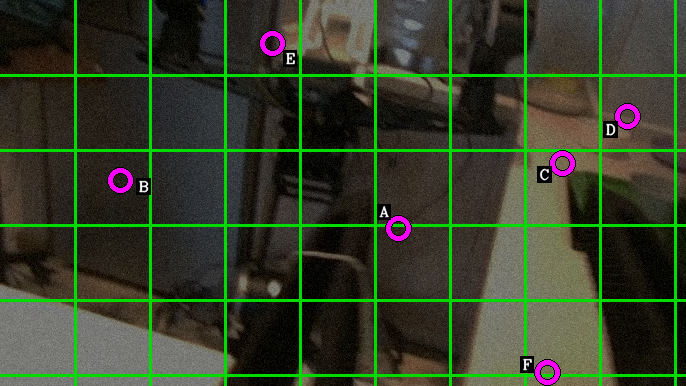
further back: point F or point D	point D
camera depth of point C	3.5 ft
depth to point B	5.8 ft
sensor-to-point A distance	5.2 ft
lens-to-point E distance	5.2 ft
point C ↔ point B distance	4.0 ft
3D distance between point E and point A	1.8 ft
